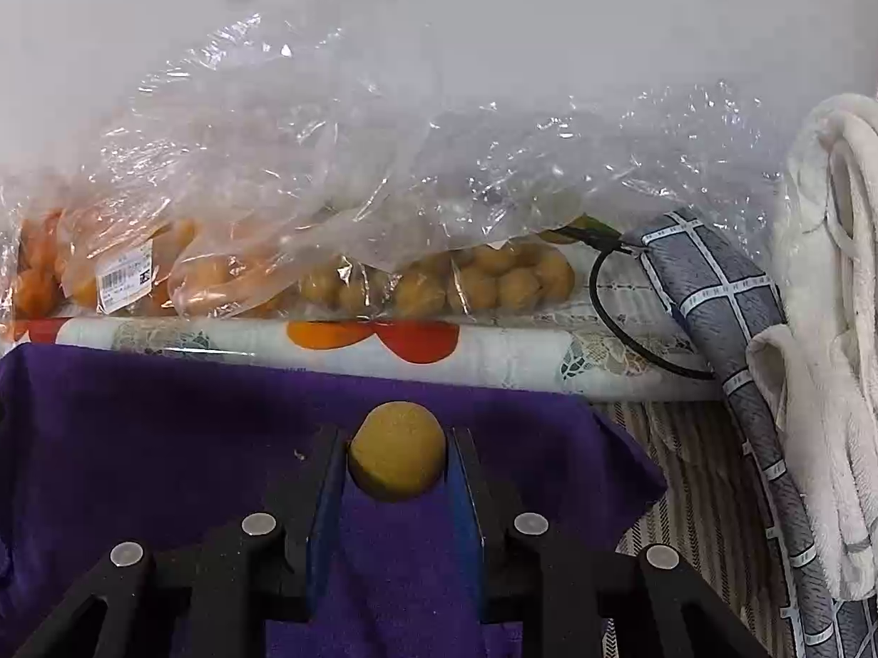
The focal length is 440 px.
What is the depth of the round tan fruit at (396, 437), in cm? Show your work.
Physical size ≈ 2.6 cm
Edges: (396, 401), (396, 501)
Size in the image = 501 - 401 = 100 px
Depth = focal length · physical size / size in the image = 440 · 2.6 / 100 = 11.4 cm
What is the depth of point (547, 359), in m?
0.186
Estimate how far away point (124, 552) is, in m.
0.062
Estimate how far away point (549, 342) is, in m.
0.193
